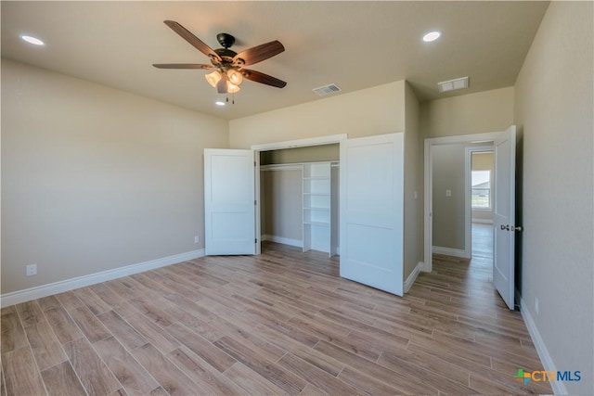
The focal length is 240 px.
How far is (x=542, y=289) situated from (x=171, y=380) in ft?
9.88

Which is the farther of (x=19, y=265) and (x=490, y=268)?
(x=490, y=268)

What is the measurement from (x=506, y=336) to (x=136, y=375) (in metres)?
3.18

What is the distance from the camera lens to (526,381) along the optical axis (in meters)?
1.73

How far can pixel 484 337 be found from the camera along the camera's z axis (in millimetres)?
2232

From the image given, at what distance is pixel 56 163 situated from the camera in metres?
3.06

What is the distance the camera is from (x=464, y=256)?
15.3 feet

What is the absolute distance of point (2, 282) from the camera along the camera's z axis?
2.73 m

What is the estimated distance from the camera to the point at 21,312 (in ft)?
8.73

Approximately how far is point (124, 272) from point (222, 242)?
5.26ft

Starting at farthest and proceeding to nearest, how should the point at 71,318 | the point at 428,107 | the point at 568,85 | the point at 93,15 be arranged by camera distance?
the point at 428,107, the point at 71,318, the point at 93,15, the point at 568,85

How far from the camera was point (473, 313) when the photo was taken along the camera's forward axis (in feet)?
8.64

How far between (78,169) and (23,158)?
0.50 metres

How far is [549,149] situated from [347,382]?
91.8 inches

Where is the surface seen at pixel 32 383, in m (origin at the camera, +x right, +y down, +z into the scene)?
(-1.90, 1.33, 1.73)

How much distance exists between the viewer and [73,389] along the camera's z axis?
169cm

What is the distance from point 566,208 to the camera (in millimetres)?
1541

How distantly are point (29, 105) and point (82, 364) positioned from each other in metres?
2.99

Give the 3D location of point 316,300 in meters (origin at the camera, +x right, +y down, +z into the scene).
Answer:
(0.25, 1.26, 2.97)

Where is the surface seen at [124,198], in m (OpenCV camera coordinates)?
(-2.64, 0.01, 3.69)

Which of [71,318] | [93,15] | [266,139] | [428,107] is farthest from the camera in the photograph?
[266,139]

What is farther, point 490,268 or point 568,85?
point 490,268

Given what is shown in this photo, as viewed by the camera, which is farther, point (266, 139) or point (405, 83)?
point (266, 139)
